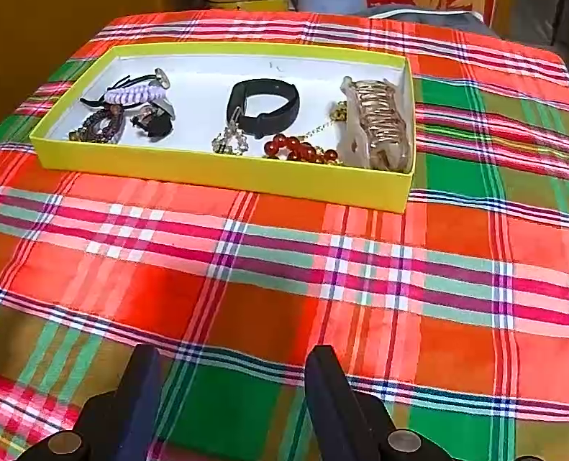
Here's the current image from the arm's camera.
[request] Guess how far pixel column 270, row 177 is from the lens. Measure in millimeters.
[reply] 275 mm
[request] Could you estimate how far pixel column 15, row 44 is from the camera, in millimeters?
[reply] 778 mm
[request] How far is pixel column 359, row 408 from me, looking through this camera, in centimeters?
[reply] 8.9 cm
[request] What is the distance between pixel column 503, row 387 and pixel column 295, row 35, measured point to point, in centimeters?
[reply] 38.6 cm
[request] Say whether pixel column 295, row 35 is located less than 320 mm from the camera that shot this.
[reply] no
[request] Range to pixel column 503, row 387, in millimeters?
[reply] 198 mm
